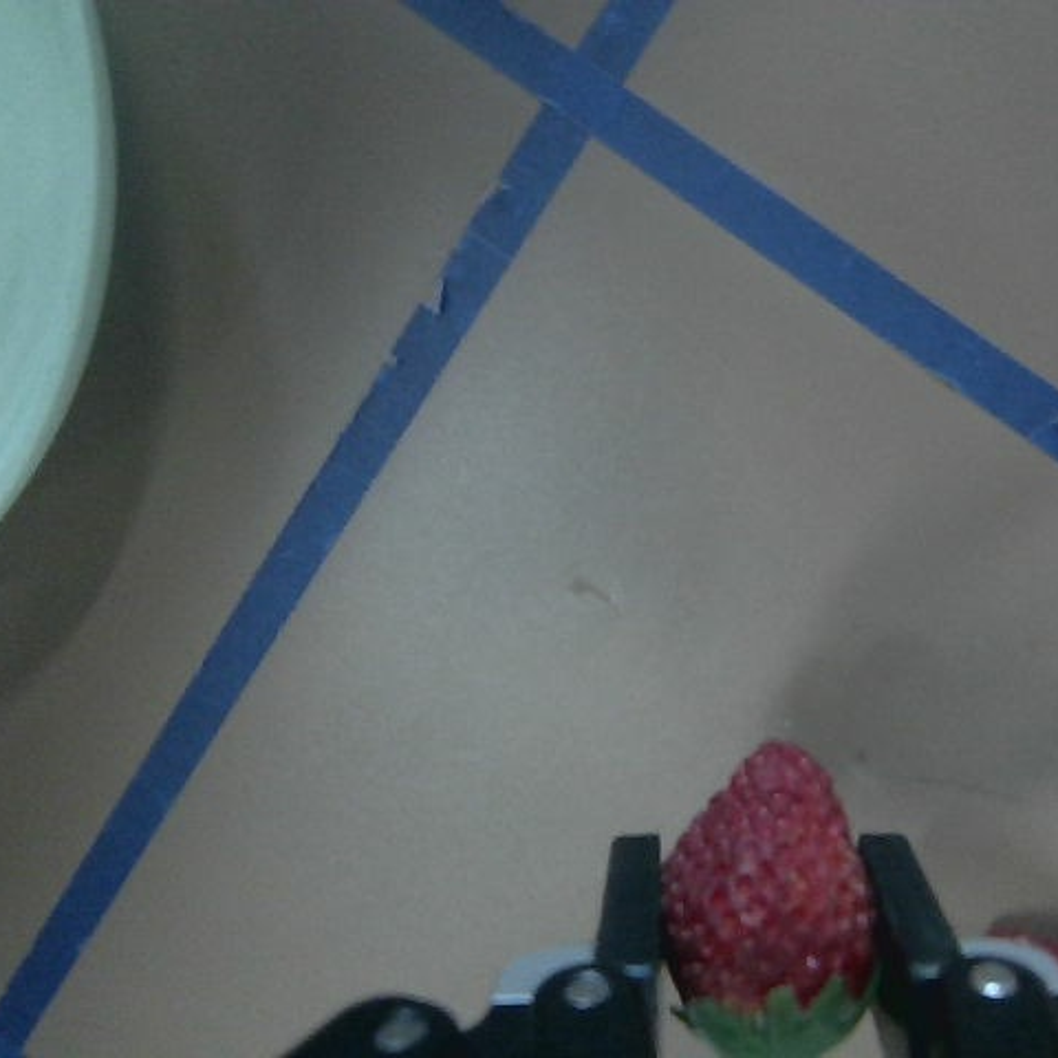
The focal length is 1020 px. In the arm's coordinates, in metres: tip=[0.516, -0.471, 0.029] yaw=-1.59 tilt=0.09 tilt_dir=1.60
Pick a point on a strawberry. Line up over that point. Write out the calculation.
Strawberry: at (770, 904)
Where the gripper would land: (760, 901)
Gap right in the picture ~ 0.002 m
Gap up in the picture ~ 0.014 m
Picture right, in the arm's axes = (cos(yaw), sin(yaw)) = (cos(-1.59), sin(-1.59)) = (-0.019, -1.000)
Picture up, in the arm's axes = (-sin(yaw), cos(yaw)) = (1.000, -0.019)
Move = gap right * picture right + gap up * picture up = 0.002 * (-0.019, -1.000) + 0.014 * (1.000, -0.019) = (0.014, -0.002) m
Goal = tip + move = (0.516, -0.471) + (0.014, -0.002) = (0.530, -0.473) m
Length of the move = sqrt(0.014**2 + (-0.002)**2) = 0.014 m
Lined up already (within 0.02 m)? 0.014 < 0.02, so yes
